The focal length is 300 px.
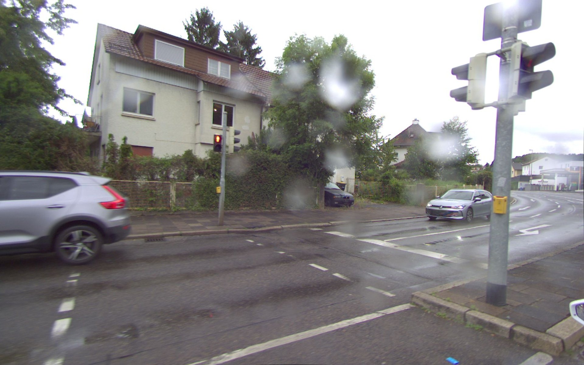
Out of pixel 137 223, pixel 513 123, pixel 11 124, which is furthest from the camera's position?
pixel 11 124

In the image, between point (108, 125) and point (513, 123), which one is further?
point (108, 125)

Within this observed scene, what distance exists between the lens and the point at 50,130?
33.6 ft

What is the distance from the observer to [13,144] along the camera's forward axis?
9648 mm

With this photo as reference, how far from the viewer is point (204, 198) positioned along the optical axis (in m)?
12.3

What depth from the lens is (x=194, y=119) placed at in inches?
707

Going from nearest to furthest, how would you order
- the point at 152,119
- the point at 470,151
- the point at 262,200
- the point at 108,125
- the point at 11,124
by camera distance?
the point at 11,124 → the point at 262,200 → the point at 108,125 → the point at 152,119 → the point at 470,151

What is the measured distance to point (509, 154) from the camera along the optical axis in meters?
3.54

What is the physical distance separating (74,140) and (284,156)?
8223 millimetres

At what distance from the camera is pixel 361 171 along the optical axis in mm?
37723

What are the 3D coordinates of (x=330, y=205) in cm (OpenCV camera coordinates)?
(196, 107, 1622)

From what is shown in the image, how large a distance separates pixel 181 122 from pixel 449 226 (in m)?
14.8

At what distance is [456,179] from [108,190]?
30709 millimetres

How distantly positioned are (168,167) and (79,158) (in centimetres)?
293

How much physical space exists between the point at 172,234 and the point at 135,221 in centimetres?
262

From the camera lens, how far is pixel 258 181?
44.3 ft

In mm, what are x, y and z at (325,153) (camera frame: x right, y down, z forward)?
(1476, -1397, 13991)

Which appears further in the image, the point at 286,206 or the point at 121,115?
the point at 121,115

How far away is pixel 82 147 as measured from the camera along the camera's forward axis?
1092cm

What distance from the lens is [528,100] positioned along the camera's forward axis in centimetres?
351

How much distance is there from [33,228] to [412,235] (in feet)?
29.1

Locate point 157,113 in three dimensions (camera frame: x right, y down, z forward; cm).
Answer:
(-760, -380, 1663)

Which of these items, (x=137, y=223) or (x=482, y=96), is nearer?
(x=482, y=96)
